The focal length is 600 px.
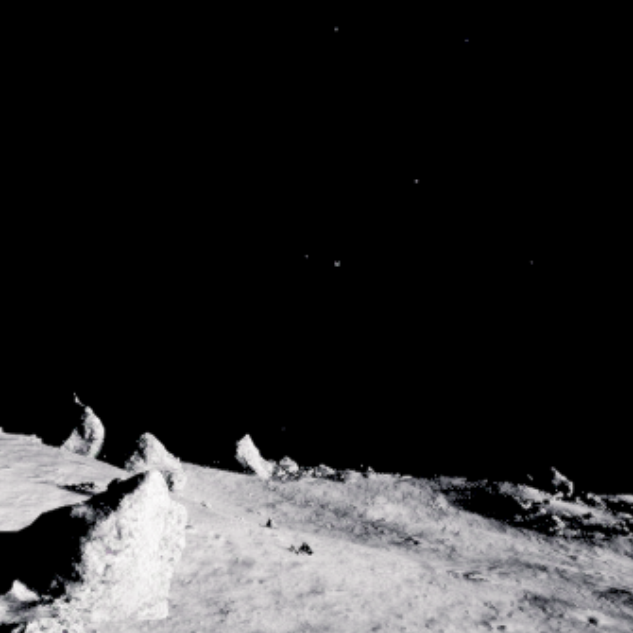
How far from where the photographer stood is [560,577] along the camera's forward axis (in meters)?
23.5

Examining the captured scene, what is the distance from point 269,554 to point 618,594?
13.7 meters

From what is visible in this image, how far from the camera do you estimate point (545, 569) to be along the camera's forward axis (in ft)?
84.0

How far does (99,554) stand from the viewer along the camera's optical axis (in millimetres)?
9087

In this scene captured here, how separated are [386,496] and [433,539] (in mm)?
13710

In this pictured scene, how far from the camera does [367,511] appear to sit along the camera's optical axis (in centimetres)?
4092

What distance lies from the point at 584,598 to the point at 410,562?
5995 mm

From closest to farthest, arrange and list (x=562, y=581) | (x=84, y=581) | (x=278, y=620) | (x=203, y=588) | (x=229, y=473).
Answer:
(x=84, y=581) → (x=278, y=620) → (x=203, y=588) → (x=562, y=581) → (x=229, y=473)

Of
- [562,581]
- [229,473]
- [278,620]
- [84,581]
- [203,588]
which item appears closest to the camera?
[84,581]

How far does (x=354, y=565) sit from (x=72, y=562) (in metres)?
10.9

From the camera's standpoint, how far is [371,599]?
13.8 metres

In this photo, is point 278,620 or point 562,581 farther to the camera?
point 562,581

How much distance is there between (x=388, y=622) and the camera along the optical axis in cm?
1215

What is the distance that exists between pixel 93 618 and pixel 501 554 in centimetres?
2599

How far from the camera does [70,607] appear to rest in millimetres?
8164

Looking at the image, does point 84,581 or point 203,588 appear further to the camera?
point 203,588

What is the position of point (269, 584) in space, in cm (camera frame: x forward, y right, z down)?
(1378, -106, 648)

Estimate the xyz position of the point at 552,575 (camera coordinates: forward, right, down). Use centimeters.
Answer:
(2380, 1015, 1124)

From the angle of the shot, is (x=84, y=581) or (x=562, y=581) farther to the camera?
(x=562, y=581)

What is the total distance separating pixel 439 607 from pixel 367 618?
9.78 feet

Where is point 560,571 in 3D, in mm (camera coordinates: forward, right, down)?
(25587, 11263, 11917)

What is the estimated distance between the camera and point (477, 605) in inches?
597

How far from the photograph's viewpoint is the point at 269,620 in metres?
11.1
